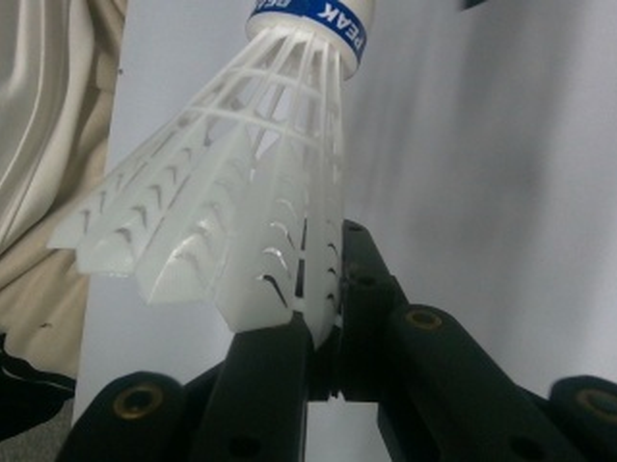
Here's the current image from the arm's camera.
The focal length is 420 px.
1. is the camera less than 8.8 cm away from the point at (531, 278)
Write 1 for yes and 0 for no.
0
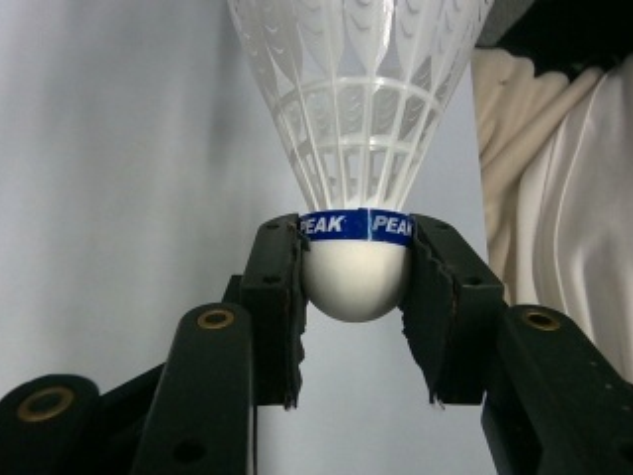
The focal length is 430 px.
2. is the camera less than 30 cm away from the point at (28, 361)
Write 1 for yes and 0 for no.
1
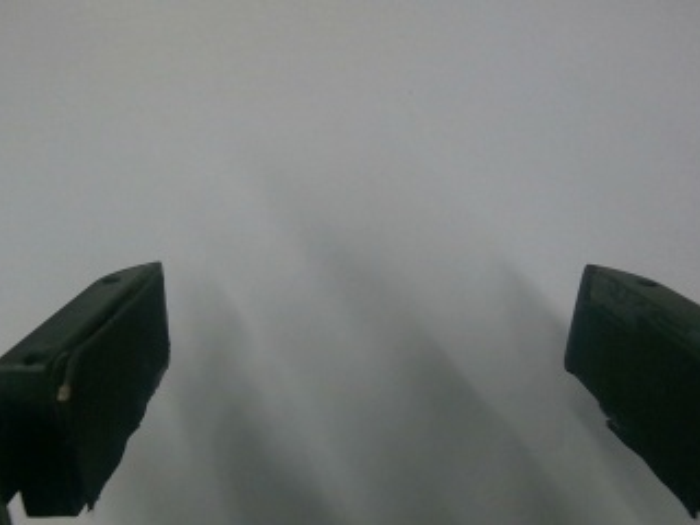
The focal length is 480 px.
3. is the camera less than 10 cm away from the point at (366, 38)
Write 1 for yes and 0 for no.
0
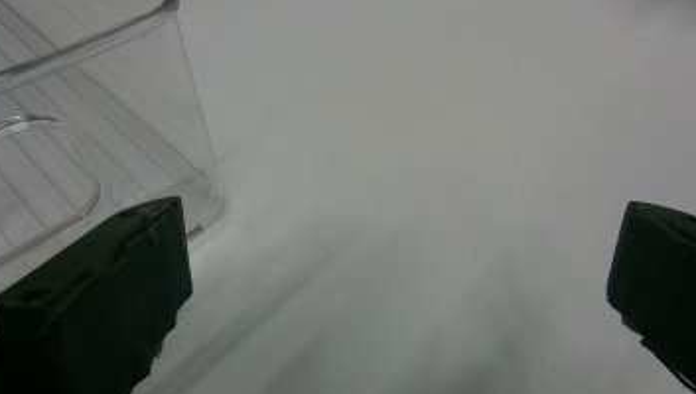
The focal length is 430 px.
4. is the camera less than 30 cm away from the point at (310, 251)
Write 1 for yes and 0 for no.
1
